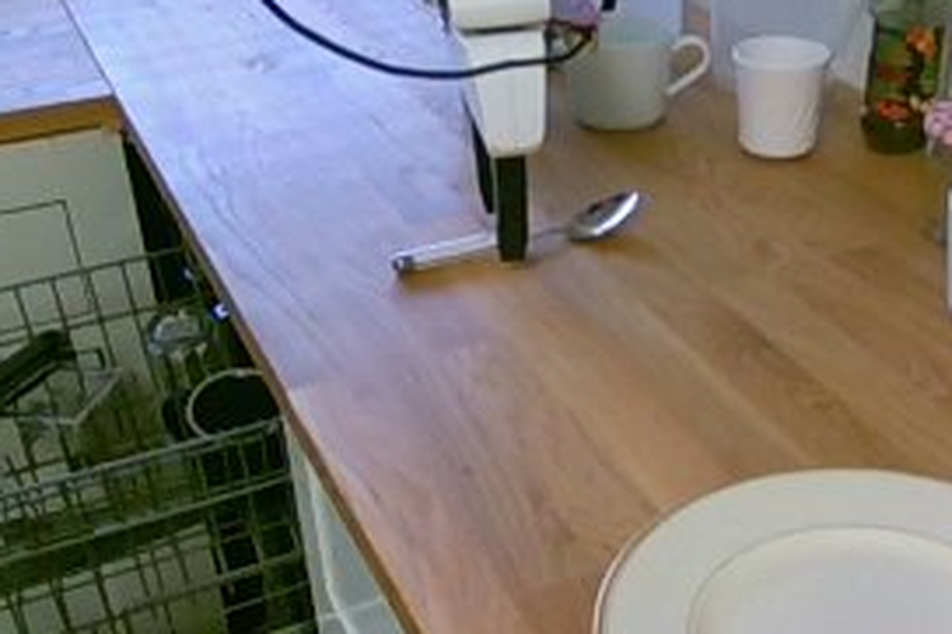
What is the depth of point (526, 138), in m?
0.862
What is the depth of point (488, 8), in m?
0.829
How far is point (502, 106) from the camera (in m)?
0.849
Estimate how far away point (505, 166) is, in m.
0.910
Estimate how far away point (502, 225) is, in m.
0.940
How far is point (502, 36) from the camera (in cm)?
84.2
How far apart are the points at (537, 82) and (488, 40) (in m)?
0.039
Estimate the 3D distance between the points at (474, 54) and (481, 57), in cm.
0.5
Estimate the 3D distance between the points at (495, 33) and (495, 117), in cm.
5.1
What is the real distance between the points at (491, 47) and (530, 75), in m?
0.029
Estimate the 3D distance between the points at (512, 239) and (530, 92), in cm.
12.9
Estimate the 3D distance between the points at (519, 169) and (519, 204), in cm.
2.8
